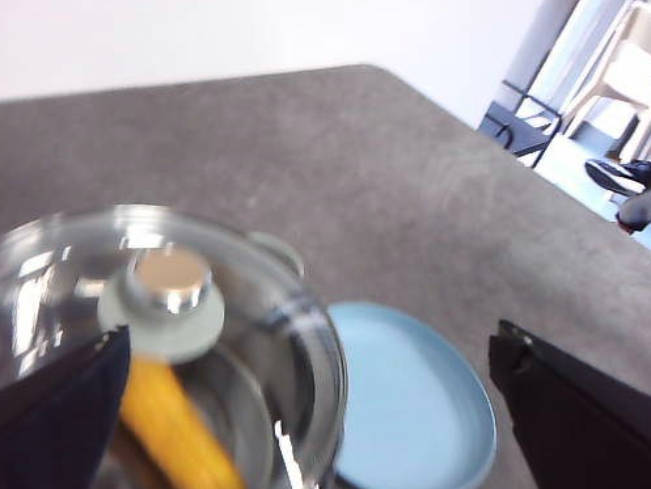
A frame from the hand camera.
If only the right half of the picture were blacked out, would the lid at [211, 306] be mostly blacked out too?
No.
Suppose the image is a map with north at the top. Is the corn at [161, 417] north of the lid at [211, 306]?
No.
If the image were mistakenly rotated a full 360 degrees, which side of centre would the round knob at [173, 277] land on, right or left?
Left.
